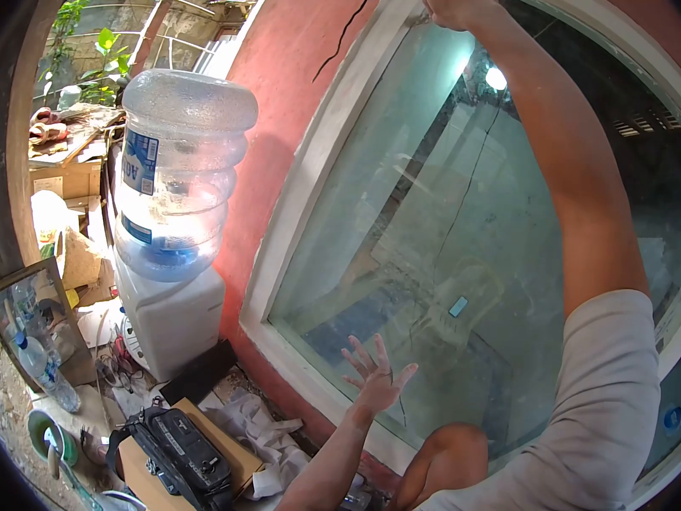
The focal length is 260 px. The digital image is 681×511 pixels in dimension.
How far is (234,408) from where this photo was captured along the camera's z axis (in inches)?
24.36

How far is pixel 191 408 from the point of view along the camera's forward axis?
1.602ft

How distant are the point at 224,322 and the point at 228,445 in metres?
0.406

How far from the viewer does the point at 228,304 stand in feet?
2.378

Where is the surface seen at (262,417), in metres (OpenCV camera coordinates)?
(-0.216, 0.442, 0.590)

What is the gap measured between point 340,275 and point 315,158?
1.402 meters

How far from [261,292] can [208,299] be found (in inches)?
5.57

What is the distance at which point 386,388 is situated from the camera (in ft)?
1.481

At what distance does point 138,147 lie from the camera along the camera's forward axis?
0.278 m

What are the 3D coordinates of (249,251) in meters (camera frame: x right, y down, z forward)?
(-0.222, -0.008, 0.610)

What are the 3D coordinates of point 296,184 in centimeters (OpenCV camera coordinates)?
(-8.9, -14.2, 50.9)

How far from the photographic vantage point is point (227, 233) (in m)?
0.664

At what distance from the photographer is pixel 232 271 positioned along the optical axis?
2.203 feet

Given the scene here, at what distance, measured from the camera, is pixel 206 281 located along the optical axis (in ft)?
1.816

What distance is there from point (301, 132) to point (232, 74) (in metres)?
0.326

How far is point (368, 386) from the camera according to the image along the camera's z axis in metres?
0.483

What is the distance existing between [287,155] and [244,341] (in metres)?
0.540
